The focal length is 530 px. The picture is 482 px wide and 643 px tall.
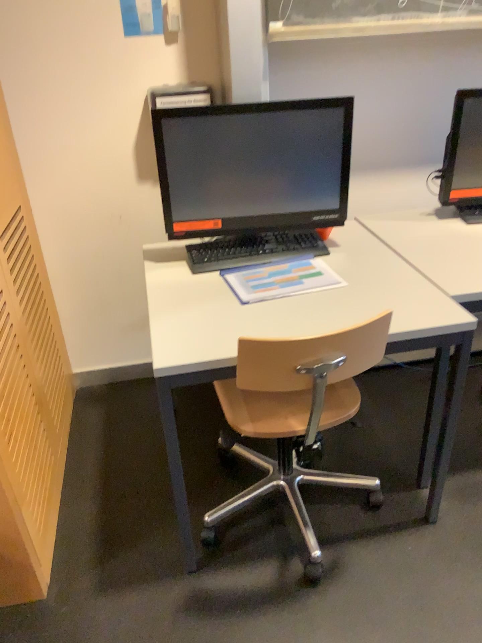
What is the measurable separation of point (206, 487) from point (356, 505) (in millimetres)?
507

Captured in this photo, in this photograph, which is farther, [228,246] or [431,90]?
[431,90]

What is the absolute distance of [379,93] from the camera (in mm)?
2051

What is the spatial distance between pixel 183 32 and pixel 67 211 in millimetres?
769

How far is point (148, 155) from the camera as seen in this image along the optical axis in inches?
79.4

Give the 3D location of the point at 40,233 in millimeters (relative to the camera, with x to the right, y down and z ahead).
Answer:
(-774, -313, 2068)

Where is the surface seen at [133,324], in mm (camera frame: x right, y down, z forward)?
(-469, 42, 2344)

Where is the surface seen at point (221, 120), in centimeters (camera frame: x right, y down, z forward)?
(-5, -56, 154)

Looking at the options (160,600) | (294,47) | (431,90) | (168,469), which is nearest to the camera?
(168,469)

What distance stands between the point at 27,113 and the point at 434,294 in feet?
4.85

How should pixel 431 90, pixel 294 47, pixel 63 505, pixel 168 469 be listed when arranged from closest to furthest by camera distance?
pixel 168 469 → pixel 63 505 → pixel 294 47 → pixel 431 90

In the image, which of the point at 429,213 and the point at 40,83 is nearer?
the point at 40,83

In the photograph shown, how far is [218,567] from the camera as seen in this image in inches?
61.9

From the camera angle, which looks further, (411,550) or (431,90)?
(431,90)

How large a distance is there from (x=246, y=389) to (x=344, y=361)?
0.77 feet

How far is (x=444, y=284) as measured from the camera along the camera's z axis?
1492 millimetres

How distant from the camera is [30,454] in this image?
1.54 metres

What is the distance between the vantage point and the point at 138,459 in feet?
6.47

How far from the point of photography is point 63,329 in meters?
2.25

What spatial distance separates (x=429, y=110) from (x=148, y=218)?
3.92ft

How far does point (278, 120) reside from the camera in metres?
1.56

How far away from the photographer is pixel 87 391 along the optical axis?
238 centimetres

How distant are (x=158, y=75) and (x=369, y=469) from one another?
156 centimetres
